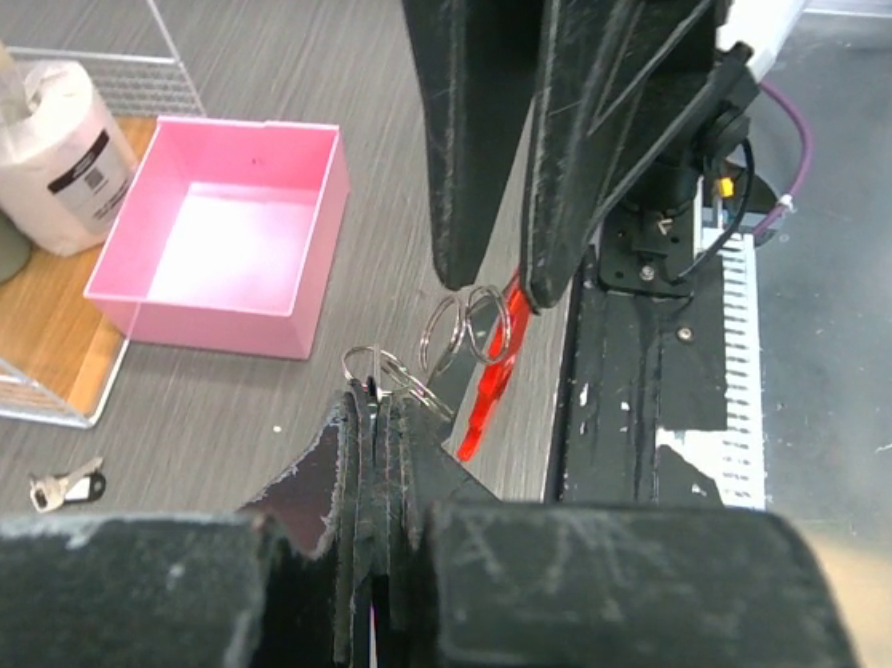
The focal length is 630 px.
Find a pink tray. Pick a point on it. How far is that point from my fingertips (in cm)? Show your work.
Where the fingertips would meet: pixel (377, 408), depth ≈ 14.9 cm
Pink tray: pixel (218, 254), depth ≈ 52.1 cm
Forward = object depth - fingertip depth = 52.1 - 14.9 = 37.2 cm
Right of the fingertips ≈ -14.1 cm
Down from the fingertips ≈ -8.1 cm
Total distance = √(forward² + right² + down²) = √(37.2² + (-14.1)² + (-8.1)²) = 40.6 cm
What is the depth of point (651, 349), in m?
0.456
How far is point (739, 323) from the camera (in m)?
0.461
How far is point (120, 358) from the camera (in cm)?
48.1
